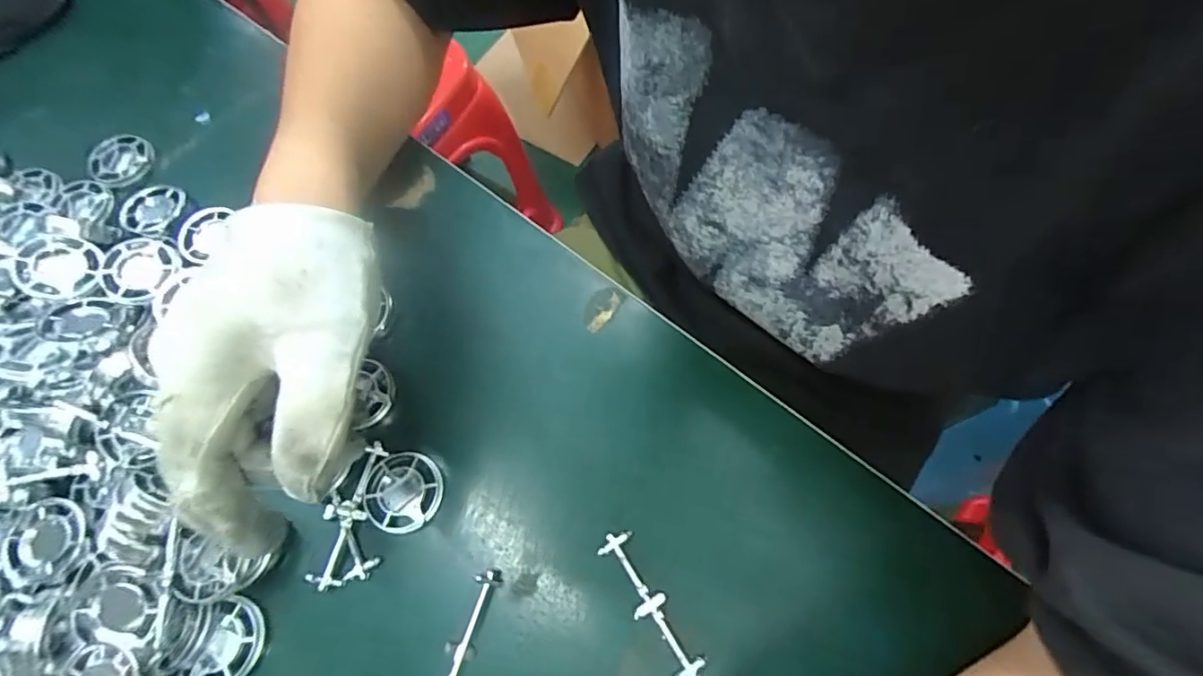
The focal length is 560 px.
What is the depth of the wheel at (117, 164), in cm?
36.8
